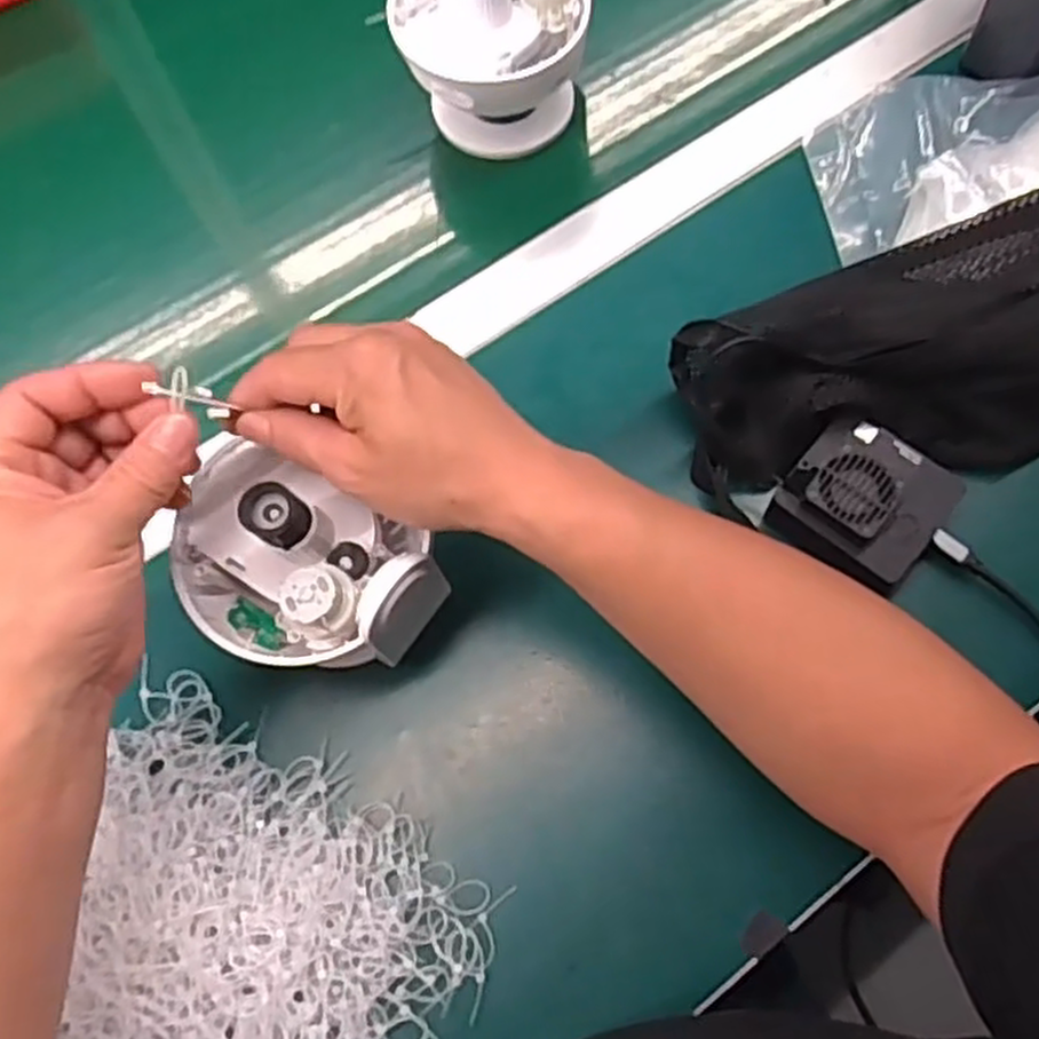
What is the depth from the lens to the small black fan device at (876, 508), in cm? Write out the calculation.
Opposite edges: (796, 463), (967, 558)
Actual size across the view ≈ 10.2 cm
Size in the image = √((967 - 796)² + (558 - 463)²) = 196 px
Focal length ≈ 890 px
Depth = focal length · actual size / size in the image = 890 · 10.2 / 196 = 46.3 cm
